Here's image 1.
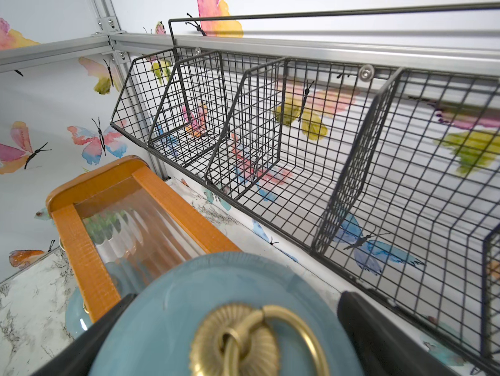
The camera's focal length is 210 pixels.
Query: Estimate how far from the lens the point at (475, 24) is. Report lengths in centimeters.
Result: About 17.2 cm
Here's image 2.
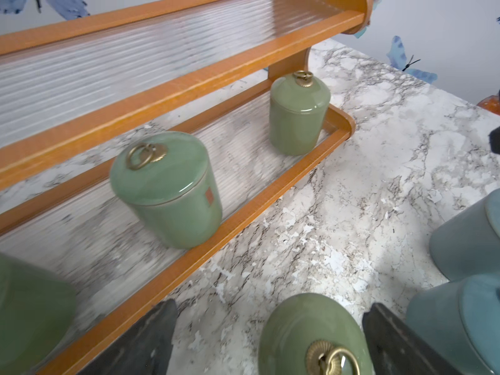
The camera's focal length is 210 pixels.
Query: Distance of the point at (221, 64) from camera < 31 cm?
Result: Yes
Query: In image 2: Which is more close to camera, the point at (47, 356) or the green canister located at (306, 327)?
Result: The green canister located at (306, 327)
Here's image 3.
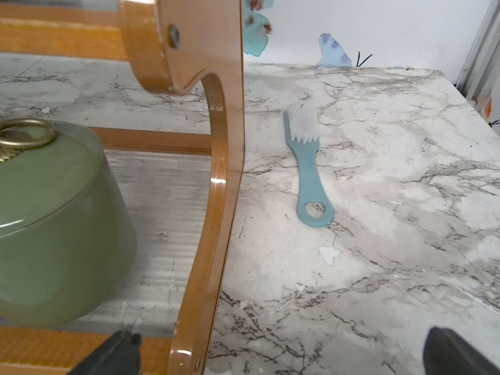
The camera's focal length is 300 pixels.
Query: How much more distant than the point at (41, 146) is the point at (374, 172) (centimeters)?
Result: About 14.5 cm
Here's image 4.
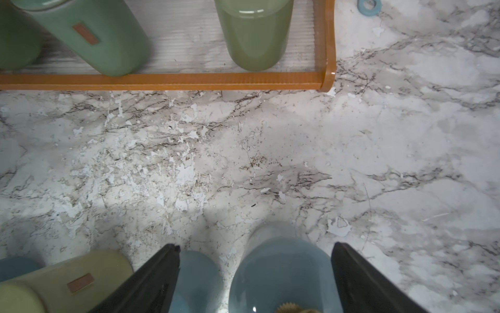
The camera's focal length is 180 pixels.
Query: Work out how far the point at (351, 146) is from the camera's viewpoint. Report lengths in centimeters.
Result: About 21.1 cm
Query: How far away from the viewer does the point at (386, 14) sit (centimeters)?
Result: About 24.0 cm
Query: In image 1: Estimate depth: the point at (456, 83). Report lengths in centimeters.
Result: About 17.9 cm
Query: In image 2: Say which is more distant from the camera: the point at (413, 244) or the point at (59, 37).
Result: The point at (413, 244)
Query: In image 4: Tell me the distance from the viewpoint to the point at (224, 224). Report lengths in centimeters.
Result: About 20.4 cm
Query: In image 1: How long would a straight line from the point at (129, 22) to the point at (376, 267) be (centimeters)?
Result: About 65.8 cm
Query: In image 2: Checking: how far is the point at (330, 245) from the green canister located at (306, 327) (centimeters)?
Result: About 13.6 cm
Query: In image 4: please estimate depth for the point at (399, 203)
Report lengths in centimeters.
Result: About 19.6 cm
